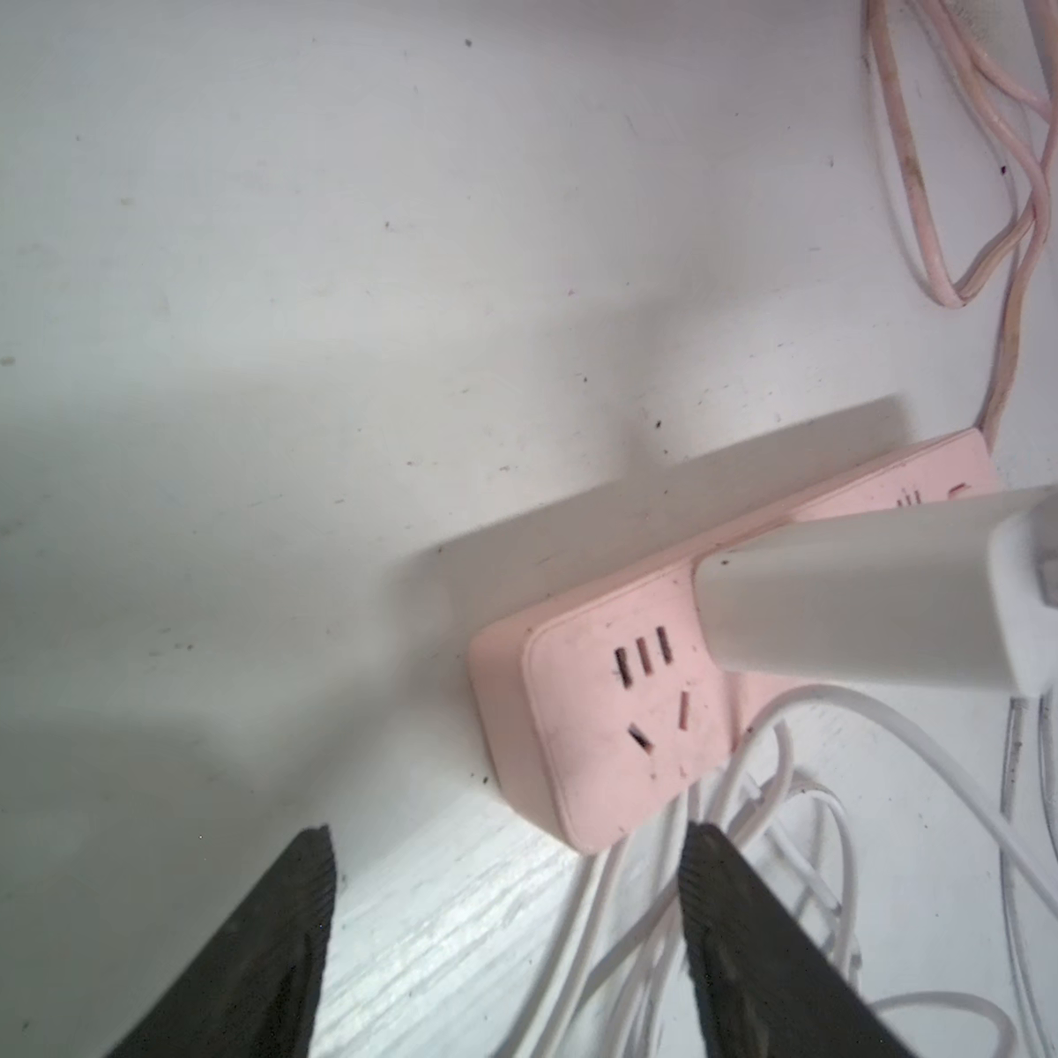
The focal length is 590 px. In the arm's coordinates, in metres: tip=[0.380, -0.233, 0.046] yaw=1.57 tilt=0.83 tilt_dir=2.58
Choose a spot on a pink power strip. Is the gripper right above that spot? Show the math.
Pink power strip: pixel (614, 711)
Going straight down, the gripper lands at: (427, 807)
Error right in the picture ≈ 0.029 m
Error up in the picture ≈ 0.020 m
Picture right, in the arm's axes = (cos(yaw), sin(yaw)) = (cos(1.57), sin(1.57)) = (0.001, 1.000)
Picture up, in the arm's axes = (-sin(yaw), cos(yaw)) = (-1.000, 0.001)
Move = error right · picture right + error up · picture up = 0.029 · (0.001, 1.000) + 0.020 · (-1.000, 0.001) = (-0.020, 0.029) m
Target = tip + move = (0.380, -0.233) + (-0.020, 0.029) = (0.360, -0.204) m
Distance to move = √((-0.020)² + 0.029²) = 0.035 m
Lined up (within 0.02 m)? 0.035 ≥ 0.02, so no
